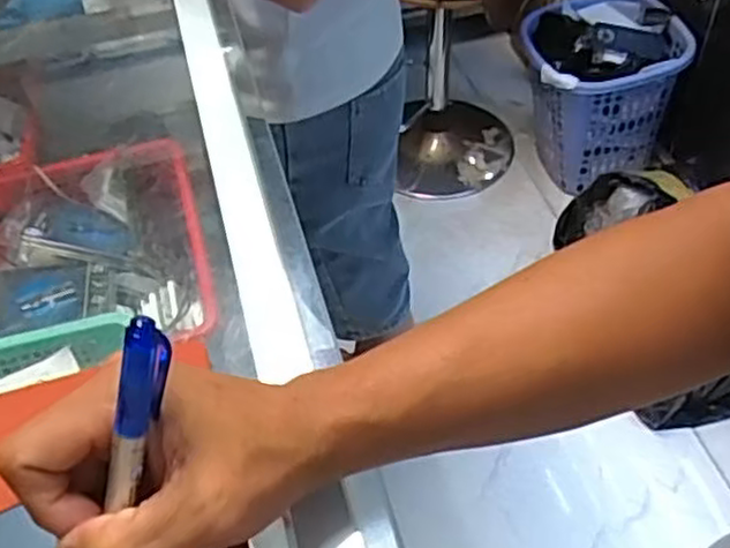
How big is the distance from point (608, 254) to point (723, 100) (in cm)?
153.6

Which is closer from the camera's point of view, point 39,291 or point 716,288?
point 716,288

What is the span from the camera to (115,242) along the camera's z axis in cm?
71.9

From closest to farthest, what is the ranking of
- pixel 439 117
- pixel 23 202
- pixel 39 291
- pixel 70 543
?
pixel 70 543
pixel 39 291
pixel 23 202
pixel 439 117

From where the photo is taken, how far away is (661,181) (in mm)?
1509

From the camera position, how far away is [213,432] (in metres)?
0.282

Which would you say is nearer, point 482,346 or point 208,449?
point 208,449

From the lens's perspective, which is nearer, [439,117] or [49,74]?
[49,74]

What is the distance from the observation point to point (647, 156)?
1.777 m

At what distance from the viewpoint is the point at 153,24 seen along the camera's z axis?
855 mm

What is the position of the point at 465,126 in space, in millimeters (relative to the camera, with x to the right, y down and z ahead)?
(246, -363, 1972)

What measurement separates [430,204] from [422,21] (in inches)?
19.46

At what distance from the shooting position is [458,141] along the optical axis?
193.0 centimetres

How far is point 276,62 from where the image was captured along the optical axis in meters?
0.826

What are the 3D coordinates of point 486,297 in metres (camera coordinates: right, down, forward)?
(0.055, 0.010, 0.366)

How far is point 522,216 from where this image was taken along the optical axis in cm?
188.1

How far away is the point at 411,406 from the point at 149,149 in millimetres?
557

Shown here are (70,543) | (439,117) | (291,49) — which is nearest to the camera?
(70,543)

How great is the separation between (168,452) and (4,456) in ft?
0.176

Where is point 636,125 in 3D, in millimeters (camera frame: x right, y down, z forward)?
(569, -313, 1694)

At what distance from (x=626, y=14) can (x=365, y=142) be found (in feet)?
3.305

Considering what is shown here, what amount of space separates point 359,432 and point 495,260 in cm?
153.4

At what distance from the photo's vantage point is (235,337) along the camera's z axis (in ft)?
1.348
